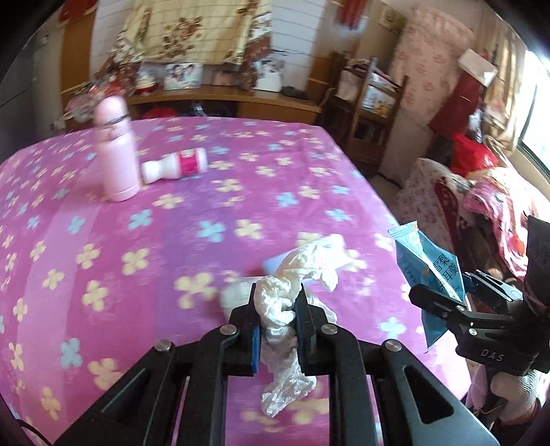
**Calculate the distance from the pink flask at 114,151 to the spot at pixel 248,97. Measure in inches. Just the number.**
46.1

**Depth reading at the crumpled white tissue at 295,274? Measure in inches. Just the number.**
4.1

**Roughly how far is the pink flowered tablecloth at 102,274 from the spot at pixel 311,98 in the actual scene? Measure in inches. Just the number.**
69.8

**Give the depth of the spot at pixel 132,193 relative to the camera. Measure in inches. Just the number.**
11.1

